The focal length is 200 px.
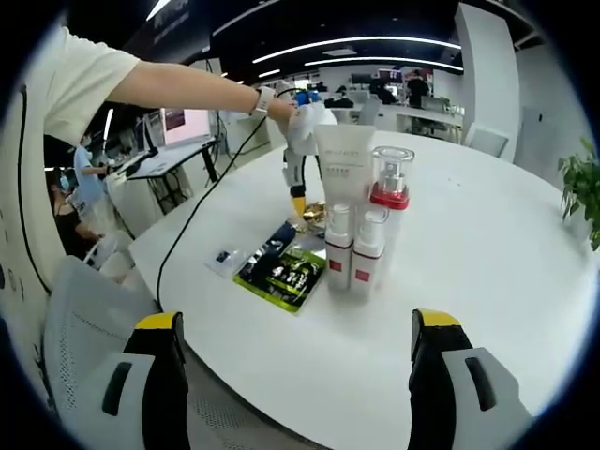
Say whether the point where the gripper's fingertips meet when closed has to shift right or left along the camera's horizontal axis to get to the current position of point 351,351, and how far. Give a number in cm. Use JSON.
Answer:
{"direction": "right", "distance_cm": 4.6}

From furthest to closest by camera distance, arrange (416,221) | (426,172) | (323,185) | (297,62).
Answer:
(297,62), (426,172), (416,221), (323,185)

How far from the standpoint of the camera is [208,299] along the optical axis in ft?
0.839

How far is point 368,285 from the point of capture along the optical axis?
0.653 feet

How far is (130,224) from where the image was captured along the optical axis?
1361mm

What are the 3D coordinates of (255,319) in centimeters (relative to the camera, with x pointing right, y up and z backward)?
(-5.2, -11.6, -22.5)

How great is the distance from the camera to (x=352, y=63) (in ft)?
11.325

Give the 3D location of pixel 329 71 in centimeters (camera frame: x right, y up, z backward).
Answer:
(80.8, 384.1, -380.2)

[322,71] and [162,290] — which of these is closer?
[162,290]

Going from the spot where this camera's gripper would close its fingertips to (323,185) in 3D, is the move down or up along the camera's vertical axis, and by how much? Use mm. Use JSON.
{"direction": "up", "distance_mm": 99}

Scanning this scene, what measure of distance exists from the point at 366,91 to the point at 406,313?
3524 millimetres

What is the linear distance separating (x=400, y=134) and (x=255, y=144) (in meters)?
3.077

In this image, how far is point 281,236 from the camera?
0.341m

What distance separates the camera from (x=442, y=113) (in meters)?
2.172

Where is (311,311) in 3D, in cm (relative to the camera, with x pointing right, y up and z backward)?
(1.8, -10.4, -22.4)

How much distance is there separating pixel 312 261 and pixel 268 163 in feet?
1.623

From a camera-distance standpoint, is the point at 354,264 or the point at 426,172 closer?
the point at 354,264

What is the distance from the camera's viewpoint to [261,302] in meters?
0.244

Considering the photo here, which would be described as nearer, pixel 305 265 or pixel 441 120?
pixel 305 265

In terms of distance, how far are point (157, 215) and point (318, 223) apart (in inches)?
70.41

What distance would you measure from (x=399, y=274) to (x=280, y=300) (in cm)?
16.5

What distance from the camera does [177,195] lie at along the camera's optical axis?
147.7 cm

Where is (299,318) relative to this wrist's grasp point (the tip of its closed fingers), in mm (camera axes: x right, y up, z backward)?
(-8, -55, -92)

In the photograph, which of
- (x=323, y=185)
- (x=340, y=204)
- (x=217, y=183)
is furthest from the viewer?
(x=217, y=183)

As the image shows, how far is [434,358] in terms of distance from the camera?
5.3 cm

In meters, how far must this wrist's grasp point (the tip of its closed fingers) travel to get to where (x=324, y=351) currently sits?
0.097

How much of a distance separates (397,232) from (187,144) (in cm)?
79.0
